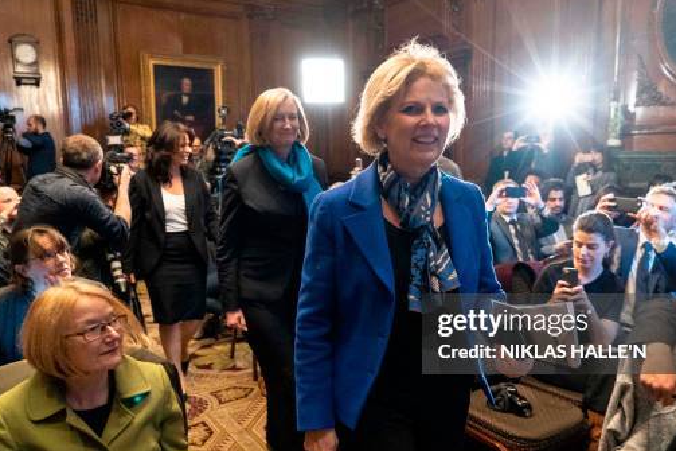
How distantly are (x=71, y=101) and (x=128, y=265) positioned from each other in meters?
6.34

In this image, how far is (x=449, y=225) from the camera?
133cm

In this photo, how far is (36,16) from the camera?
311 inches

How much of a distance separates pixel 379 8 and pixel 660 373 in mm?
8575

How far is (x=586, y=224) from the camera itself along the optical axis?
7.74ft

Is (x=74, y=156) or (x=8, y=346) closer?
(x=8, y=346)

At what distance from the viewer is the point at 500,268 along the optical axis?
282cm

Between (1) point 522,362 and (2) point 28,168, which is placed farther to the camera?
(2) point 28,168

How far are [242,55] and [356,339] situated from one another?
9127mm

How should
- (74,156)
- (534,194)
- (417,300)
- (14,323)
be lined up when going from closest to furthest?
1. (417,300)
2. (14,323)
3. (74,156)
4. (534,194)

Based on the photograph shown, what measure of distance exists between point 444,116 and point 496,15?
6613 millimetres

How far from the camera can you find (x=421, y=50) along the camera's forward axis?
4.29 feet

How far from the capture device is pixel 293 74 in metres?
10.2

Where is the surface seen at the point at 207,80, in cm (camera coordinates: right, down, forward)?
(-216, -240, 928)

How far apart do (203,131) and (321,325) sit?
334 inches

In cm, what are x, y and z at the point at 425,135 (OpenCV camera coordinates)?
(20, -20, 124)

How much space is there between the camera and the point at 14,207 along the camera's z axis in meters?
3.31

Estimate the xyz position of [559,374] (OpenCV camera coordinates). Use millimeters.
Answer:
(959, 645, 2357)

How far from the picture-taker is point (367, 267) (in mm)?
1226

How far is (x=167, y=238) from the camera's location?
282cm

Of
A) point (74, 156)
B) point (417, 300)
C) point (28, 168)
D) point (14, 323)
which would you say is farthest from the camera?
point (28, 168)

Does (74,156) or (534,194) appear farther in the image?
(534,194)

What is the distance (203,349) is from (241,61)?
6.52 meters
